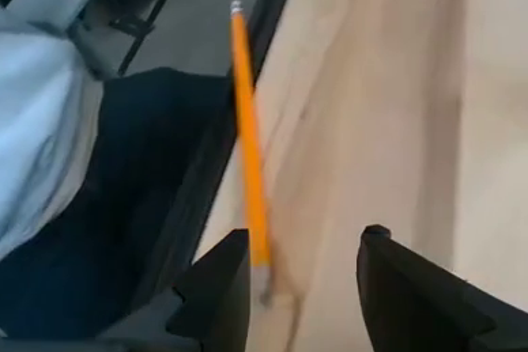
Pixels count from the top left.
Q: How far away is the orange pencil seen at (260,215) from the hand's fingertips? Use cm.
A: 7.2
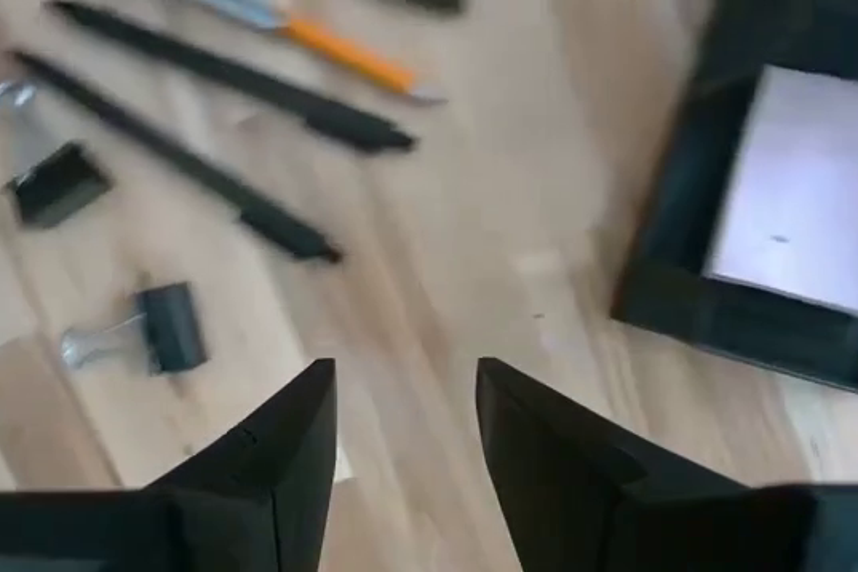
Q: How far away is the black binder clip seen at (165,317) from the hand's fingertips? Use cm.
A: 11.9
